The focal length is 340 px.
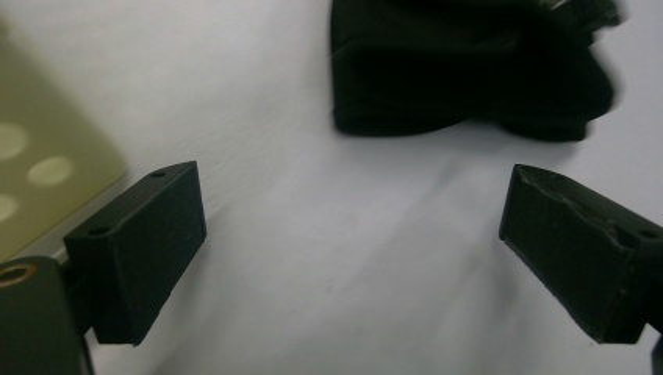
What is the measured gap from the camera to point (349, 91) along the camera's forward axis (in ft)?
0.38

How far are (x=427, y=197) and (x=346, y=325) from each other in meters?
0.05

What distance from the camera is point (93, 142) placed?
101 mm

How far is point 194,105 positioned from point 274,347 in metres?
0.09

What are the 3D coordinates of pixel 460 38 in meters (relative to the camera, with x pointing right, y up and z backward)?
(0.041, 0.046, -0.105)

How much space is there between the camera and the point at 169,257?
7.5cm

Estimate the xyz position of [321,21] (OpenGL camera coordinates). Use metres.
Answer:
(-0.004, 0.071, -0.145)

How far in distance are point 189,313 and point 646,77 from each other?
198mm

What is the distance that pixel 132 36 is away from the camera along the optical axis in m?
0.14

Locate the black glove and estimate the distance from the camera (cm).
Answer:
[462, 71], 11.3 cm

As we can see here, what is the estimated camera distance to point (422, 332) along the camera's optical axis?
0.10m

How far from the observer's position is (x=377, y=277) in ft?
0.33

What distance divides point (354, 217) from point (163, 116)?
0.251 feet

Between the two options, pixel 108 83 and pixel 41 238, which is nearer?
pixel 41 238

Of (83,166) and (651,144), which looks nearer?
(83,166)

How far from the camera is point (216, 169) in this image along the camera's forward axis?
0.371ft

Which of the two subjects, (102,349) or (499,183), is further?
(499,183)

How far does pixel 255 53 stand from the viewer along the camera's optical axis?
5.32 inches

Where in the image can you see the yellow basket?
[47, 155]
